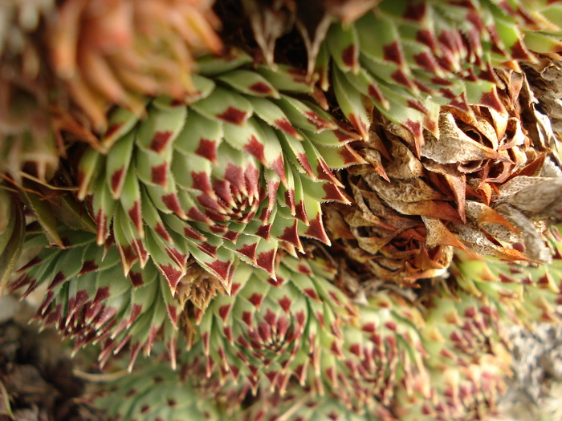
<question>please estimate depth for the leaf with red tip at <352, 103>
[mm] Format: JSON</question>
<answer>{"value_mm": 146}</answer>
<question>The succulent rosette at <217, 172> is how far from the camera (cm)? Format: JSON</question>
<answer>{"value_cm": 14.1}</answer>
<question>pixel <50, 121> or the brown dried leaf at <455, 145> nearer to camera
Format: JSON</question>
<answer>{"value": "pixel <50, 121>"}</answer>
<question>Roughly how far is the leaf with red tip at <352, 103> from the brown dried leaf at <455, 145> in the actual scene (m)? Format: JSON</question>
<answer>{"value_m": 0.027}</answer>
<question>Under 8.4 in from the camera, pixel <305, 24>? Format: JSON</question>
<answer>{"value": true}</answer>
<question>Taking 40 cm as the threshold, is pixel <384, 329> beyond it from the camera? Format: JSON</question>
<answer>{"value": false}</answer>
